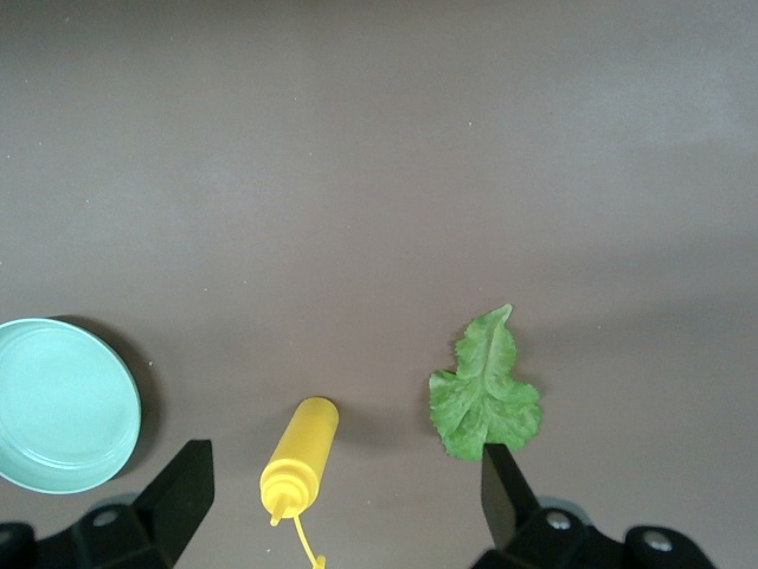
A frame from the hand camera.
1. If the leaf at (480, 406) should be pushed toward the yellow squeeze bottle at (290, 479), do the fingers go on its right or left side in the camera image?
right
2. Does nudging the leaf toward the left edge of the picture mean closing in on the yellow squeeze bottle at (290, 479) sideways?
yes
